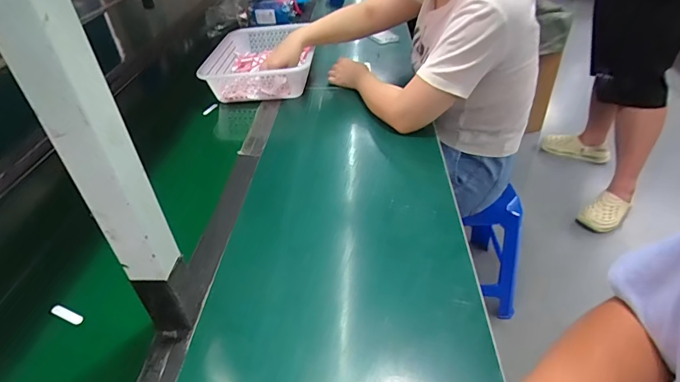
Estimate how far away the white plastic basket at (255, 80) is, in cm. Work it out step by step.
Edges: (197, 69), (312, 60)
Physical size ≈ 30.8 cm
Apparent size = √((312 - 197)² + (69 - 60)²) = 115 px
Focal length ≈ 410 px
Distance = focal length · physical size / apparent size = 410 · 30.8 / 115 = 109.8 cm
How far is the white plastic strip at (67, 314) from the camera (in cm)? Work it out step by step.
Edges: (51, 307), (82, 322)
Physical size ≈ 4.3 cm
Apparent size = √((82 - 51)² + (322 - 307)²) = 34 px
Distance = focal length · physical size / apparent size = 410 · 4.3 / 34 = 51.9 cm
